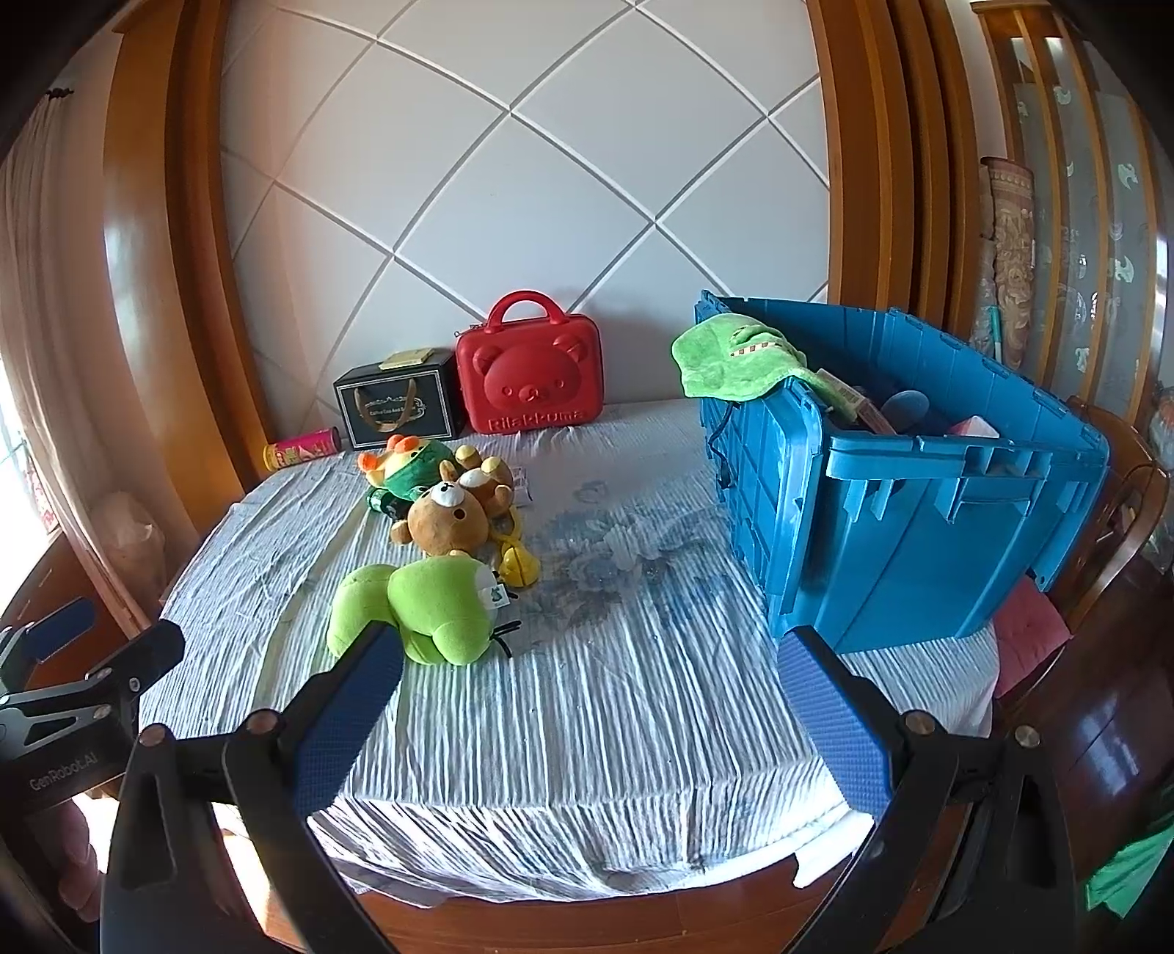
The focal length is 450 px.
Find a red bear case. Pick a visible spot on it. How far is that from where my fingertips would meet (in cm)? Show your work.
Where the fingertips would meet: at (589, 621), depth ~ 12.9 cm
Red bear case: at (532, 372), depth ~ 88.1 cm
Ahead = object depth - fingertip depth = 88.1 - 12.9 = 75.2 cm
Right of the fingertips ~ -10.9 cm
Down from the fingertips ~ -28.7 cm
Straight-line distance = sqrt(ahead**2 + right**2 + down**2) = sqrt(75.2**2 + (-10.9)**2 + (-28.7)**2) = 81.2 cm
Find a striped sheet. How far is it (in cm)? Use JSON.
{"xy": [637, 753], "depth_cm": 38.6}
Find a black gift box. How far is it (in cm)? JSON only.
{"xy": [373, 395], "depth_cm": 92.1}
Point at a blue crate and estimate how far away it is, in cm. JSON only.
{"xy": [874, 541], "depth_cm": 32.7}
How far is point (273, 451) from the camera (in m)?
0.93
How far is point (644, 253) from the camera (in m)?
0.92
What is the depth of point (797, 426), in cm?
29.6
